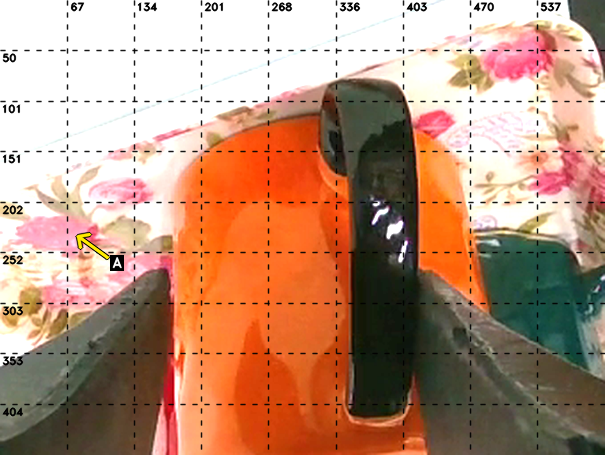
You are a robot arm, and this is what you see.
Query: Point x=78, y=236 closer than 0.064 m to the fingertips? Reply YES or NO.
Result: NO.
